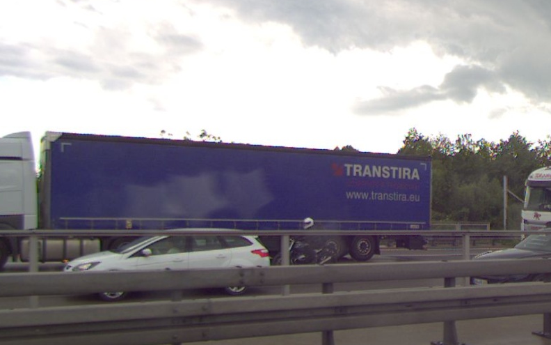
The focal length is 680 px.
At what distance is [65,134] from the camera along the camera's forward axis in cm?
2230

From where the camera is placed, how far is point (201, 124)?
67694mm

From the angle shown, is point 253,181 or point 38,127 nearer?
point 38,127

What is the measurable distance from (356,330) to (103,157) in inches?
668

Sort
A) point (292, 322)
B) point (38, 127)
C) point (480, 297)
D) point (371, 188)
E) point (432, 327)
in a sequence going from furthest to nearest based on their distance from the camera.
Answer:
1. point (371, 188)
2. point (38, 127)
3. point (432, 327)
4. point (480, 297)
5. point (292, 322)

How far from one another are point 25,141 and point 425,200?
14.0 metres

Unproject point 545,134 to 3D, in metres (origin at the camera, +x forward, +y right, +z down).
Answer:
(75.50, 31.14, -4.42)

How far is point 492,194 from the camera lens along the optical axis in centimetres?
4629

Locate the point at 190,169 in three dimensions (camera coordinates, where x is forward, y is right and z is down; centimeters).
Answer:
(2352, -268, -7)

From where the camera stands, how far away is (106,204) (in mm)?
22618

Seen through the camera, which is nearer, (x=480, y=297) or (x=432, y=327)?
(x=480, y=297)

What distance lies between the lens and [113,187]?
2271cm

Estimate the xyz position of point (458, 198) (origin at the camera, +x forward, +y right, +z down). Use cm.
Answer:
(4479, 1220, 169)

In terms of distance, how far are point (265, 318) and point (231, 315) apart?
0.89 feet

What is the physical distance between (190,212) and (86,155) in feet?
11.6

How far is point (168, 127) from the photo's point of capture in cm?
6830

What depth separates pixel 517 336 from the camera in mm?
6646

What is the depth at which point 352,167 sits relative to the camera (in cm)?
2560

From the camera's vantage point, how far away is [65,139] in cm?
2224

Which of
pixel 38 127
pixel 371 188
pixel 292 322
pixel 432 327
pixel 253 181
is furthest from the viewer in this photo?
pixel 371 188

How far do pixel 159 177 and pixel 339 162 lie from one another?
640cm

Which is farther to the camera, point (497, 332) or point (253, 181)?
point (253, 181)

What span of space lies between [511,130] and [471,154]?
577cm
